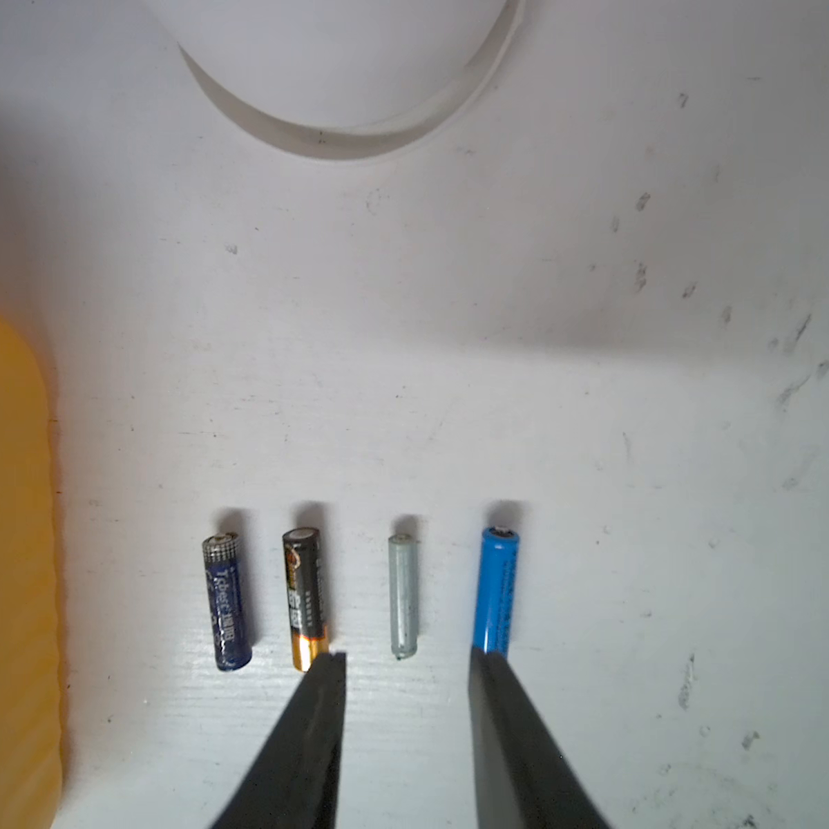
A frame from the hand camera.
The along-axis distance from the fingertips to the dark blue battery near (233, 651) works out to 5.8 centimeters.
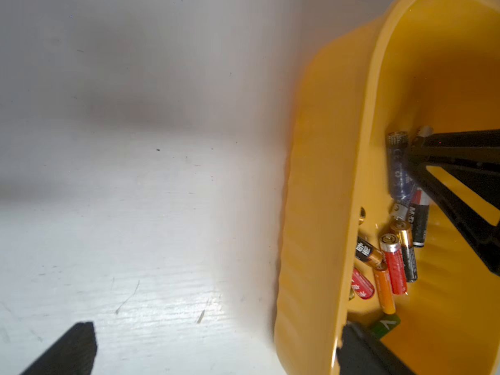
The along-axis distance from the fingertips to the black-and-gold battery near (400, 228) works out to 11.7 centimeters.
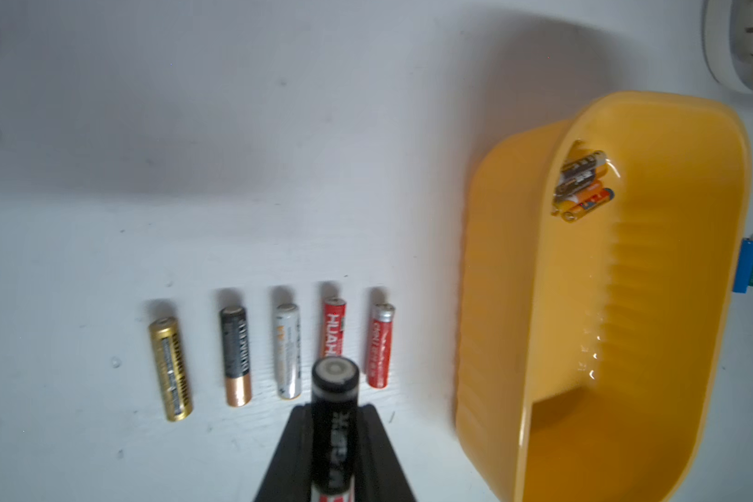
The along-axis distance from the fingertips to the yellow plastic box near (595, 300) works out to 14.2 centimeters.
